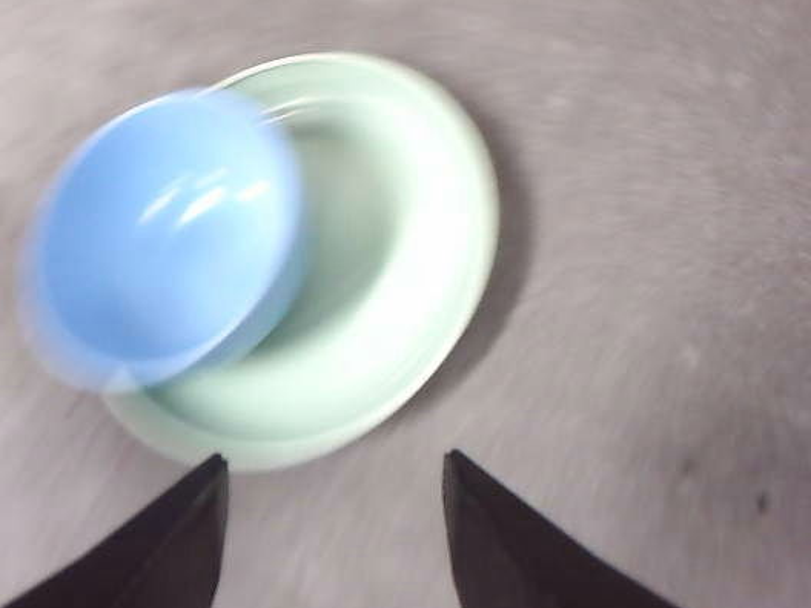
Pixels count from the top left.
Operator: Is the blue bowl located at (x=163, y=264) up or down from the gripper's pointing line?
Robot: Down
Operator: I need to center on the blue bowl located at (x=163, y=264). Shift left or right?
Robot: Left
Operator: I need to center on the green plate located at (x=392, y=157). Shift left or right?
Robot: Right
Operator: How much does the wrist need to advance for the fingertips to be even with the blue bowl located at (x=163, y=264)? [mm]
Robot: Around 230mm
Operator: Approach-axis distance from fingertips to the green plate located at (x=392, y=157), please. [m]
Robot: Around 0.23m
